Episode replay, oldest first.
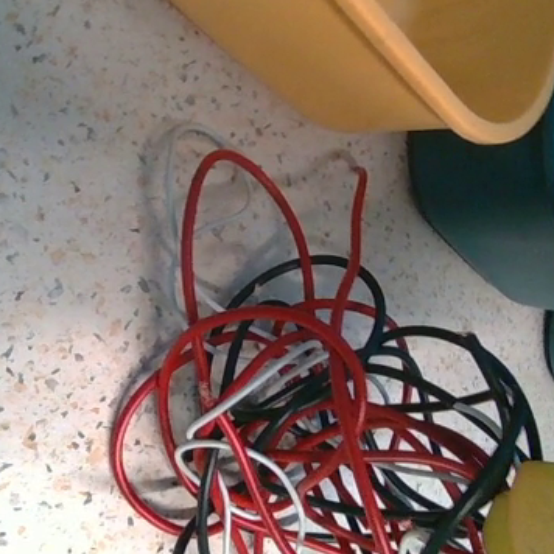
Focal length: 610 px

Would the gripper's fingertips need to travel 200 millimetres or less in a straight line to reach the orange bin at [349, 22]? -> Yes.
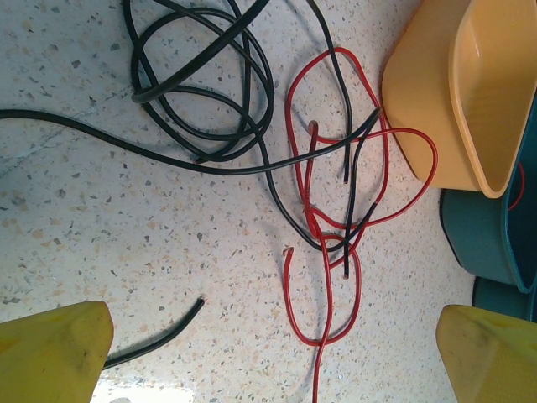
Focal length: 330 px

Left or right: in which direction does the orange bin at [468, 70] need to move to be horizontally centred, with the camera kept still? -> Left.
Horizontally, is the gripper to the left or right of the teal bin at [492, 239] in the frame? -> Left.
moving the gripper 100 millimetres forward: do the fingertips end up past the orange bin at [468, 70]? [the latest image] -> No.
